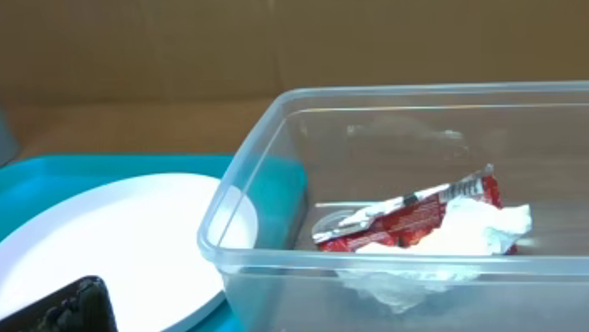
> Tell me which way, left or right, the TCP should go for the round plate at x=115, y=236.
left
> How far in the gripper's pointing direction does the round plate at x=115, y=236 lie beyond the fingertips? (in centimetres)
26.0 centimetres in the pointing direction.
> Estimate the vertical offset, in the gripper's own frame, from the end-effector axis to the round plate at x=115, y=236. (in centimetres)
It's 18.7 centimetres down in the gripper's frame.
